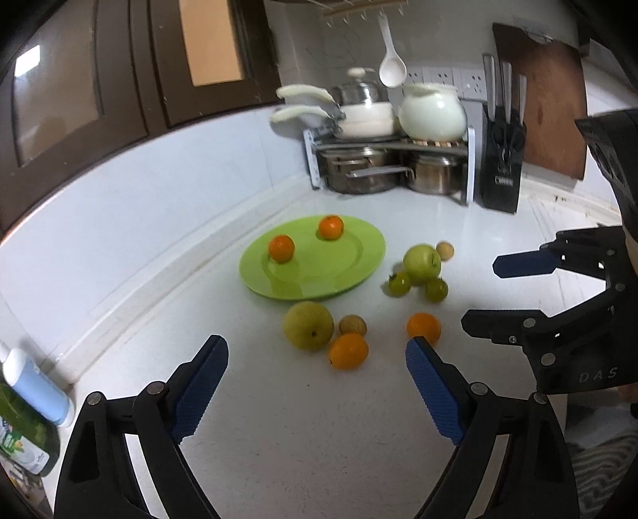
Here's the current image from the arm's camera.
* **real distance the green plate seen at <319, 288> to the white kettle seen at <433, 112>:** 402 mm.
* **true distance the yellow-green apple seen at <309, 325> to the small brown fruit seen at <353, 325>:** 45 mm.
* **the orange seen at <348, 351> depth value:** 206 mm.
* **dist the orange seen at <348, 351> to point <117, 330>:** 362 mm.
* **est. distance point <434, 383> to the knife block seen at <503, 172>:** 512 mm.
* **distance from point <356, 125> to point <376, 347>:** 476 mm.
* **point <299, 315> / point <161, 304> distance:** 272 mm.
* **viewer distance to the knife block seen at <503, 172>:** 369 mm.
